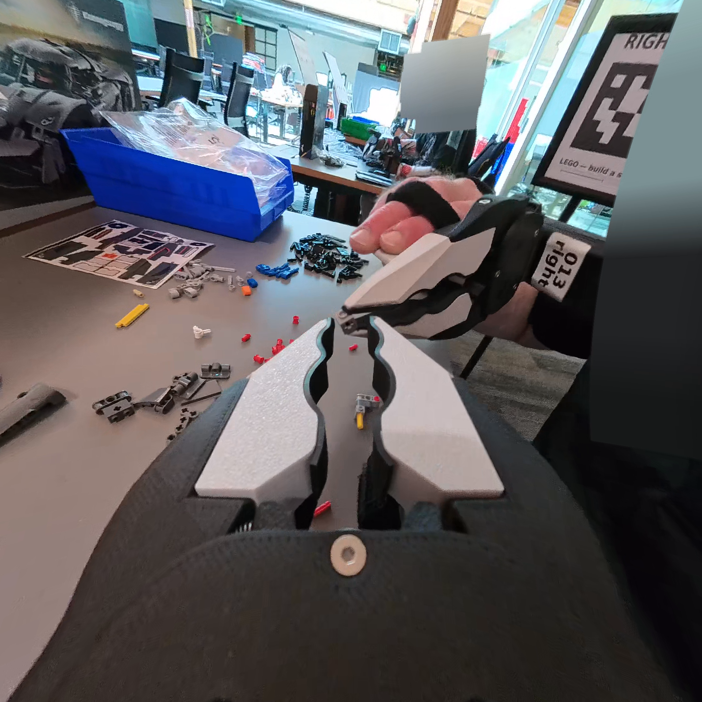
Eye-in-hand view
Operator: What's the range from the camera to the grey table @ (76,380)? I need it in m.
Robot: Somewhere near 0.242 m.
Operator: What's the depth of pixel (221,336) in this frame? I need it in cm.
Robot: It's roughly 31.6 cm from the lens.
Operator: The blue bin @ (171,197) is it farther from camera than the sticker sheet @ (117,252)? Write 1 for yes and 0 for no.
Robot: 1
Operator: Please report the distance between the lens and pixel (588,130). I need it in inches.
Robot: Maybe 27.1 in.
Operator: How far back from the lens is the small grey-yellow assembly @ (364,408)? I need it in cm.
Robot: Around 27.1 cm.
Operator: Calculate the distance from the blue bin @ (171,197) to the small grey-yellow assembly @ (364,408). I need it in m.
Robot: Looks like 0.463 m.
